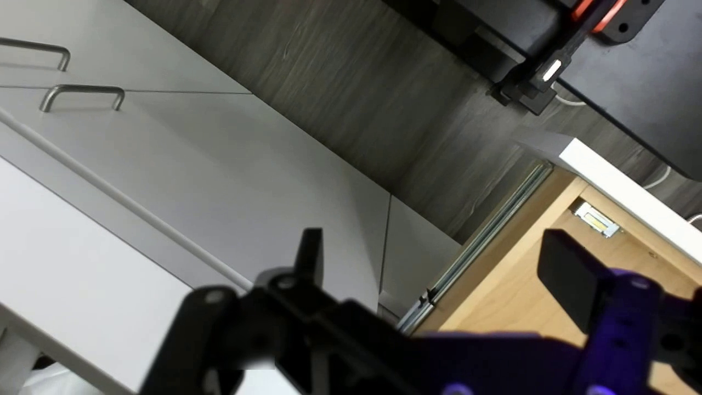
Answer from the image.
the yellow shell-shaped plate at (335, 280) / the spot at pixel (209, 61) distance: not visible
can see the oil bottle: no
range to the spot at pixel (189, 353): 87 mm
distance camera to the spot at pixel (502, 240): 427 mm
